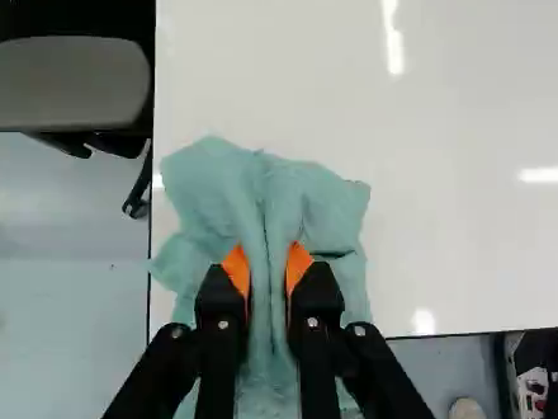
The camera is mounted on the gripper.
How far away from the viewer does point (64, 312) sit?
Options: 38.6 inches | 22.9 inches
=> 38.6 inches
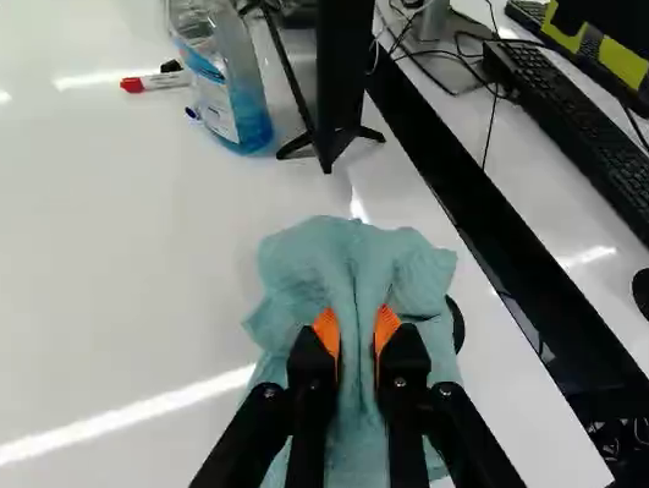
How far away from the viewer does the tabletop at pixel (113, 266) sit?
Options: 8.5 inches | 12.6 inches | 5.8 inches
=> 12.6 inches
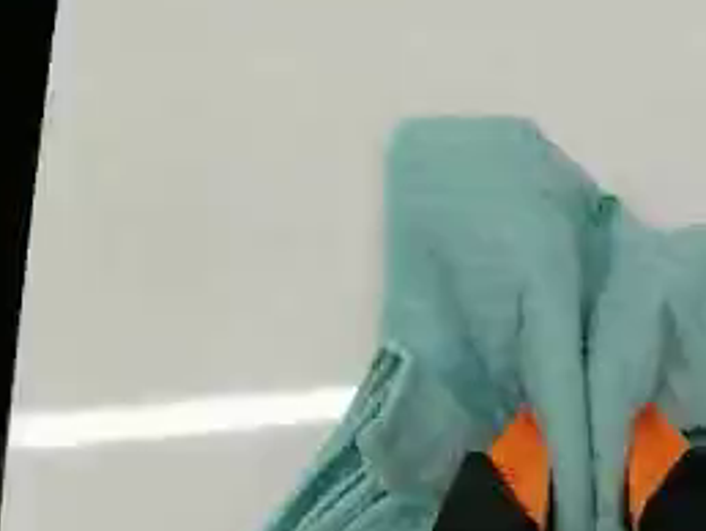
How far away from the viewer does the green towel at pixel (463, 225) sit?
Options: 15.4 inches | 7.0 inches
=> 7.0 inches
